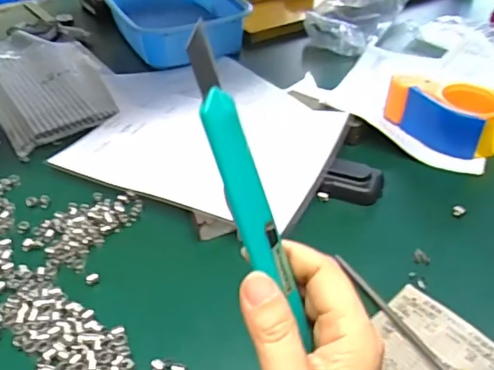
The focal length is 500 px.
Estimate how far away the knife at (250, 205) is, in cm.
21.7
